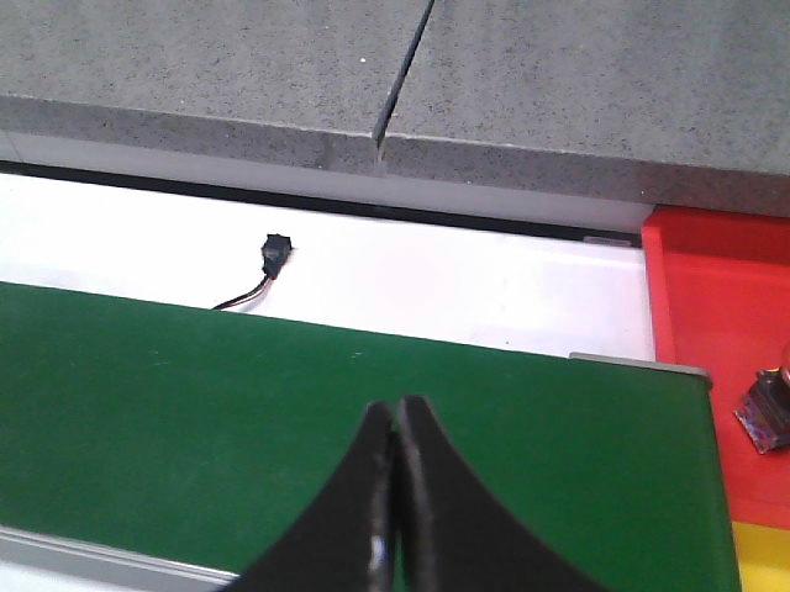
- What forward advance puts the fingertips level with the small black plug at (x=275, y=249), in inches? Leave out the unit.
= 15.2
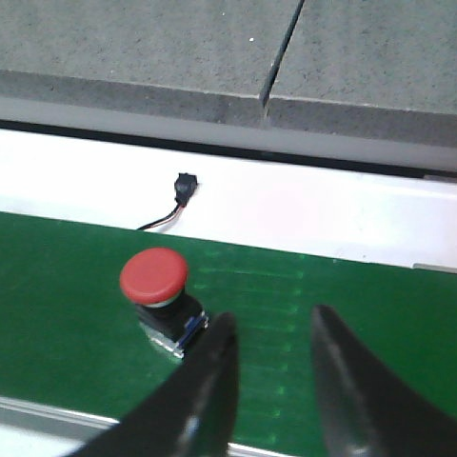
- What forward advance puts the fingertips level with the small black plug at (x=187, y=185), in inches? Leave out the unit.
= 14.9
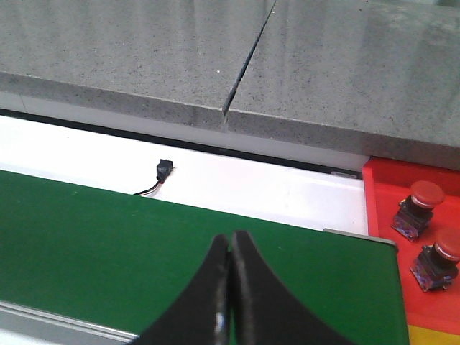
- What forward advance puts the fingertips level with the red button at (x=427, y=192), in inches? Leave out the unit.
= 11.5
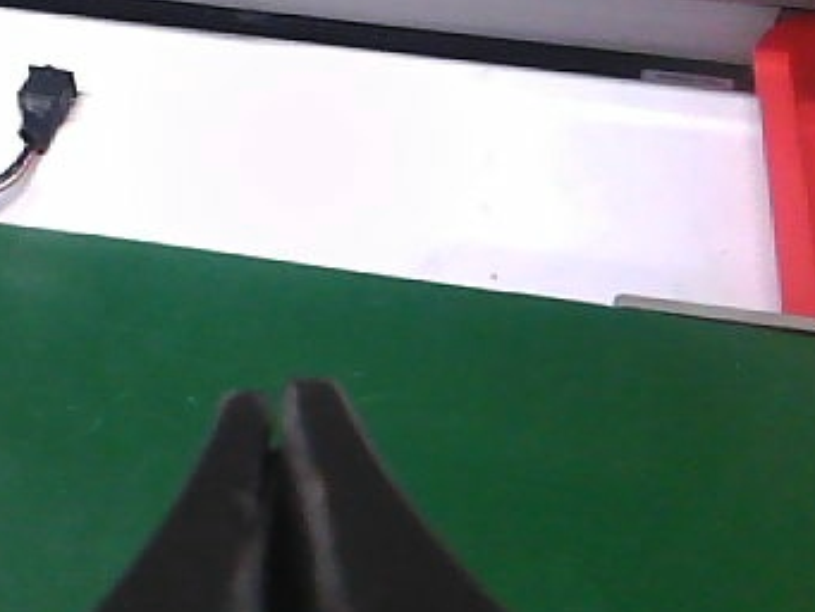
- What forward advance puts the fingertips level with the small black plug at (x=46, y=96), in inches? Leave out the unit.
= 15.1
